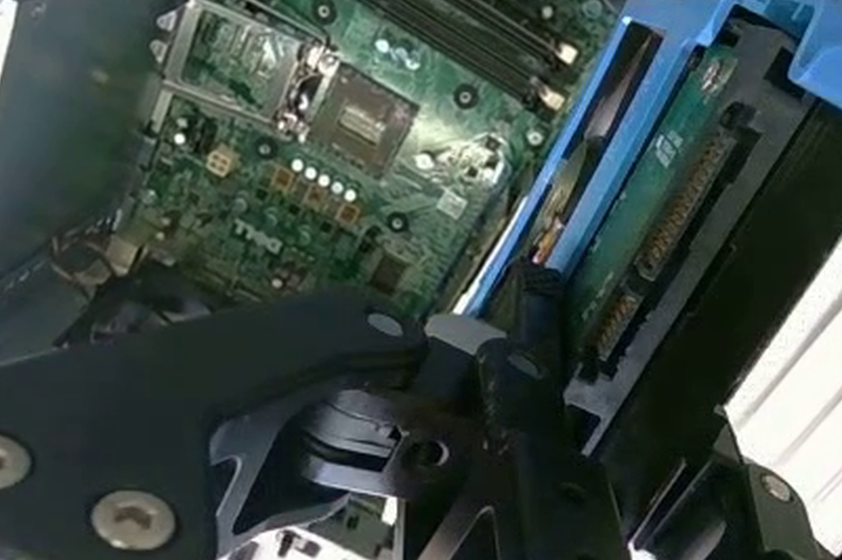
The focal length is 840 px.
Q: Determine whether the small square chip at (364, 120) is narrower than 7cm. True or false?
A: True.
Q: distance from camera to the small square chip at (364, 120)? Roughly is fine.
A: 41cm.
